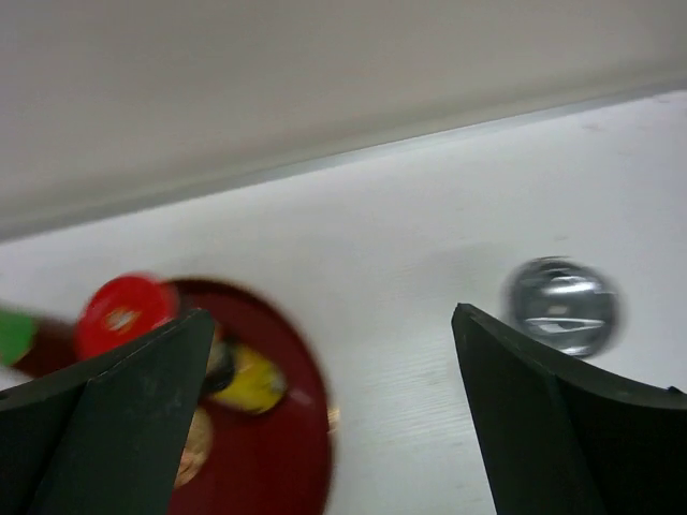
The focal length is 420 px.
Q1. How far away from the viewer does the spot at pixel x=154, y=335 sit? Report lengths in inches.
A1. 4.5

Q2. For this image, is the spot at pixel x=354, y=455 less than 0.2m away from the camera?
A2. No.

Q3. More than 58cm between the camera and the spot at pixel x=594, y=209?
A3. No.

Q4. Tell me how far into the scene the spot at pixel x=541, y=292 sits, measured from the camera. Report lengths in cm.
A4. 24.5

